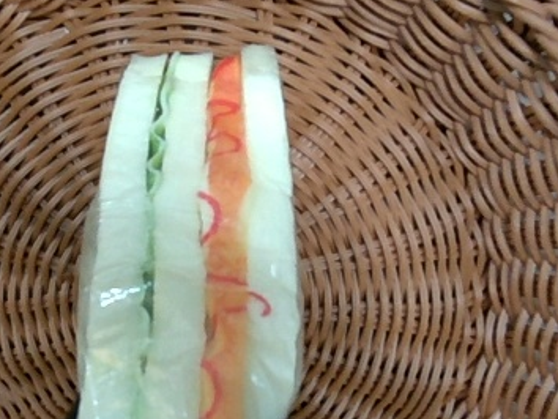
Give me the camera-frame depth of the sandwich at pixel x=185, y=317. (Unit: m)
Roughly 0.132 metres.

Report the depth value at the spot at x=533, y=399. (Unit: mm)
It's about 210 millimetres away.

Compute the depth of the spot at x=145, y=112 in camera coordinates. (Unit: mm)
Approximately 158 millimetres.

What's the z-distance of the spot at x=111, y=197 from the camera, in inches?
Somewhere near 5.7 inches.

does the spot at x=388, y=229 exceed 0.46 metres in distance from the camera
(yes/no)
no

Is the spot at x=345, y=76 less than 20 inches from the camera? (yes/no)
yes

